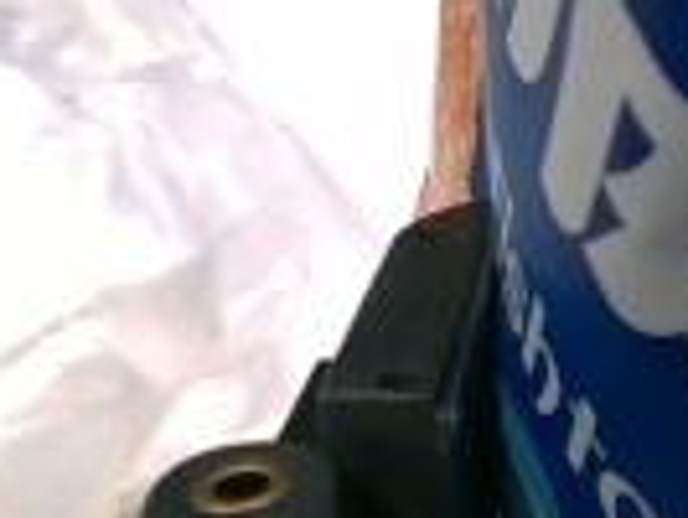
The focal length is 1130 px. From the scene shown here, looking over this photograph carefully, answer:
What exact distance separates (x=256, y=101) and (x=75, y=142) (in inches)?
2.58

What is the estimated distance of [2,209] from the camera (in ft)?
1.381

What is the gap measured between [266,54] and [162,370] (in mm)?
157

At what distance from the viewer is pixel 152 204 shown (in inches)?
16.36

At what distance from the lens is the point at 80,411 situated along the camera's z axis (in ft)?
1.197

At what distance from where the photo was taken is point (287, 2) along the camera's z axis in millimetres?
492

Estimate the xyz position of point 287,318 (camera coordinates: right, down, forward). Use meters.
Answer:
(-0.016, 0.019, 0.381)

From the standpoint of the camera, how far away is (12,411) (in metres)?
0.369

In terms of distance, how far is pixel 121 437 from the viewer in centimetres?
35.7

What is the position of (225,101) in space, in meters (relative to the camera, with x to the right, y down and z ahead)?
(-0.042, -0.060, 0.446)

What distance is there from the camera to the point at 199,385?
1.195 ft

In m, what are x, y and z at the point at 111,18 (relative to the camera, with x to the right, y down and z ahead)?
(-0.088, -0.095, 0.472)

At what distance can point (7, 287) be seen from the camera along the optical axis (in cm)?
40.0

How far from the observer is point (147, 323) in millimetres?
383
